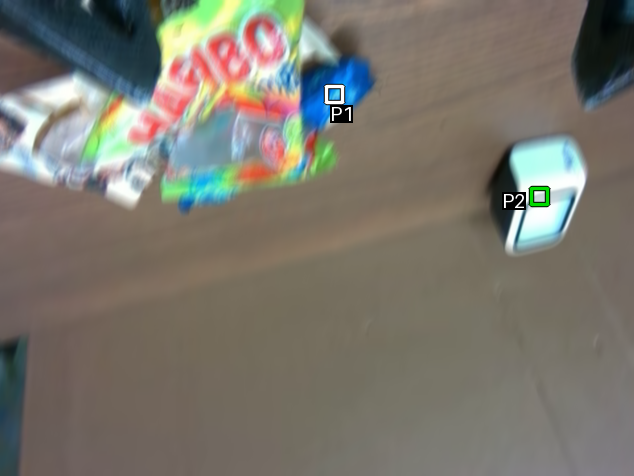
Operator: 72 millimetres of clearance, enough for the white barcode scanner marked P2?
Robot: No.
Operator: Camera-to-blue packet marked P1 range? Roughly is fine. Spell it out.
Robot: Three hundred four millimetres.
